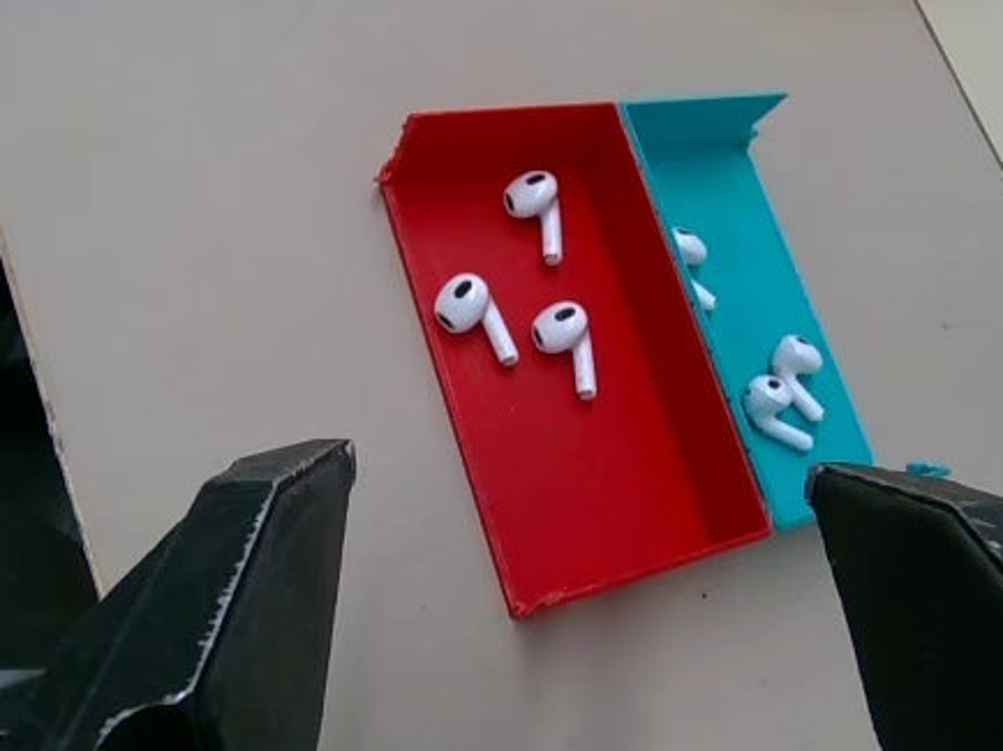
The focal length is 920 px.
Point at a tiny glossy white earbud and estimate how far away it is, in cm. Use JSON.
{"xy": [467, 303], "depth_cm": 27.4}
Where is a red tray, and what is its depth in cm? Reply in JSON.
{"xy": [620, 488], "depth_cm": 28.6}
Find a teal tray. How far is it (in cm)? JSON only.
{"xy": [692, 142], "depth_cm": 33.8}
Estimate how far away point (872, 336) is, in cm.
34.6
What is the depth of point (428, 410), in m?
0.275
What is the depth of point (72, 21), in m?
0.276
